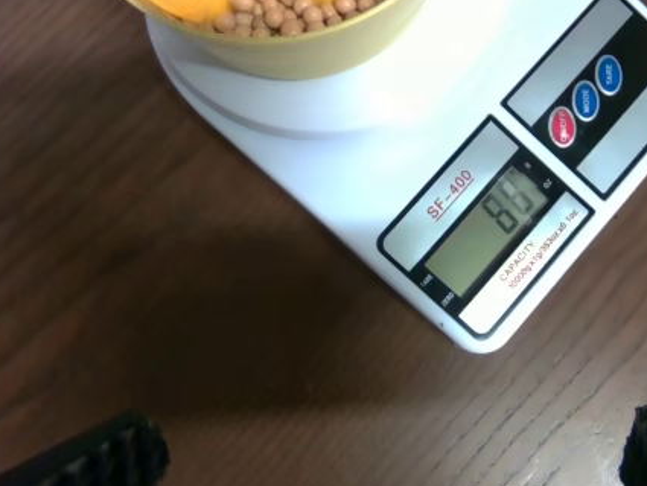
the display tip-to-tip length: 2 inches
